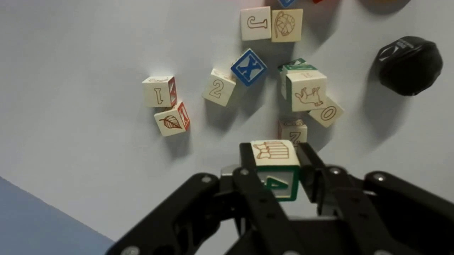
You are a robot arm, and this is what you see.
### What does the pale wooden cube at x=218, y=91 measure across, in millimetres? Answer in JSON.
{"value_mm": 29}

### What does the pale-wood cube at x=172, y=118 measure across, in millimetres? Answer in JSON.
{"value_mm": 38}

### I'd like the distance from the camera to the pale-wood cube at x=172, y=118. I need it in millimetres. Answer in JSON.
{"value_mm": 305}

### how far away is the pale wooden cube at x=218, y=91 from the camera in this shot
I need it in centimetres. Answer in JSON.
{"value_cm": 29.0}

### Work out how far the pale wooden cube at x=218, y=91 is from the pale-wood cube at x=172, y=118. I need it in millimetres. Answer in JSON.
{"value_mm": 63}

